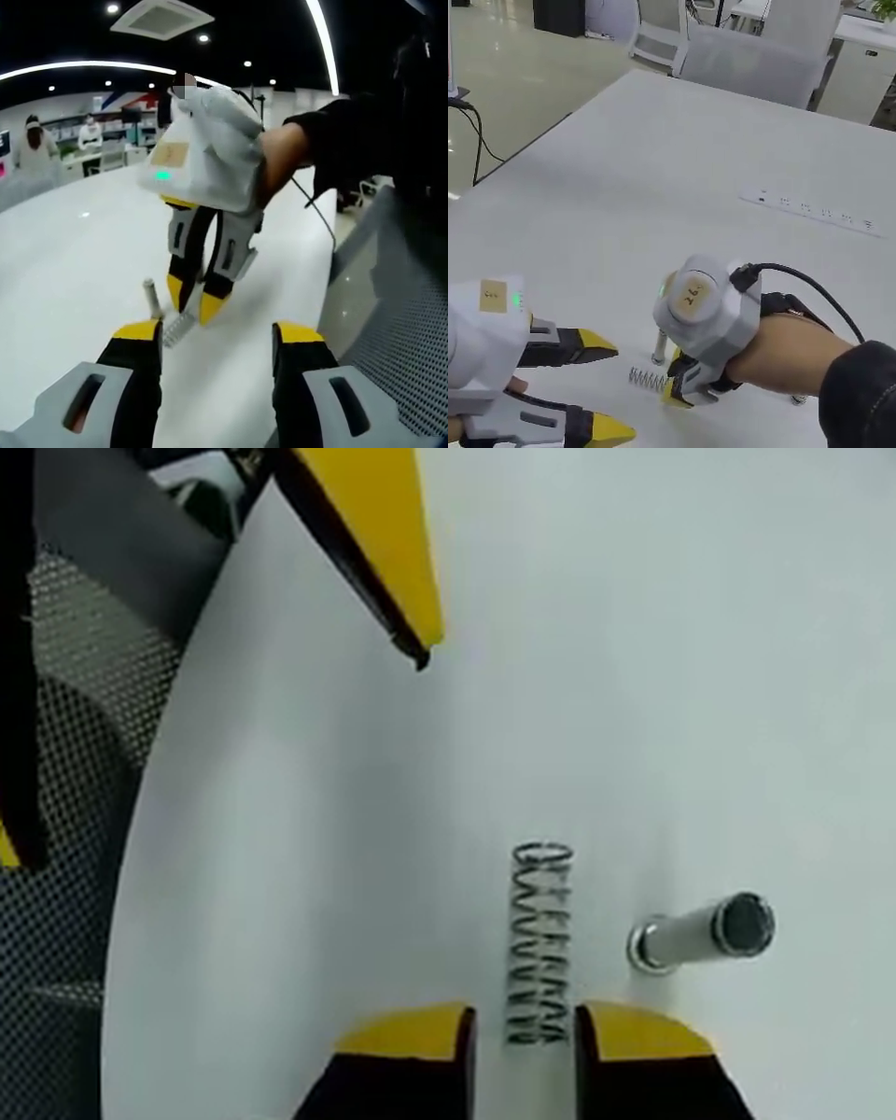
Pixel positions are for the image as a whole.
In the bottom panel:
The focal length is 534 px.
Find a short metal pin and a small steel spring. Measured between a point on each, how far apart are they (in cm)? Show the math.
Short metal pin: pixel (703, 929), depth: about 8.7 cm
Small steel spring: pixel (542, 929), depth: about 13.5 cm
Gap in the image plane: about 2.8 cm
Depth gap = 13.5 - 8.7 = 4.8 cm
Total distance = sqrt(gap in the image plane^2 + depth gap^2) = sqrt(2.8^2 + 4.8^2) = 5.6 cm
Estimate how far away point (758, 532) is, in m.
0.199
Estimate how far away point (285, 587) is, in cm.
18.4
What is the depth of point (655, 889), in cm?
14.2
